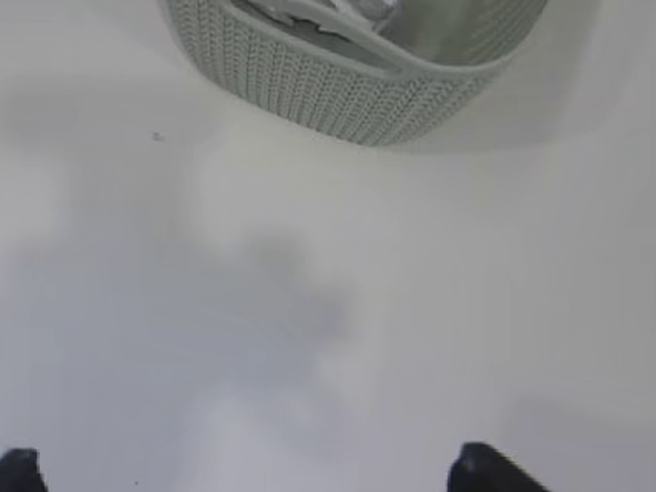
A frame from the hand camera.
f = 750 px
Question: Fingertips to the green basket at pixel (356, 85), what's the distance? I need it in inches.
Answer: Around 7.8 inches

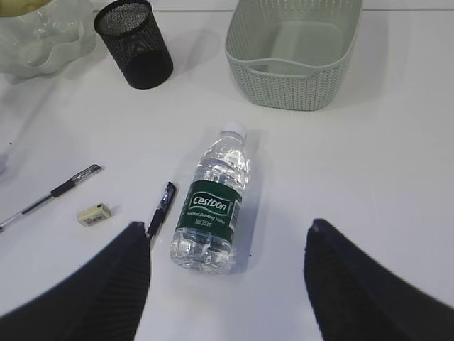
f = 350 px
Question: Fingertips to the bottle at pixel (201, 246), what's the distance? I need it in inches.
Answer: Around 8.8 inches

